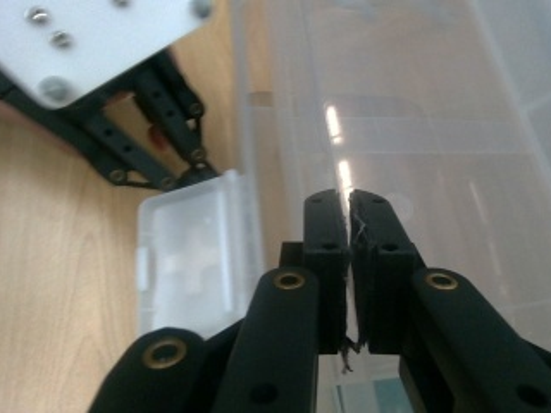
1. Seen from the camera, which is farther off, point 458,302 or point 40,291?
Point 40,291.
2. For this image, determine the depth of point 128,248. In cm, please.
23.7 cm.
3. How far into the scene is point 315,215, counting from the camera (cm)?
9.6 cm.
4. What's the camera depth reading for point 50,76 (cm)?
12.8 cm.
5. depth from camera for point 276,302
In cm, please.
6.8 cm.
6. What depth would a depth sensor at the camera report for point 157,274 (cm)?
16.9 cm.
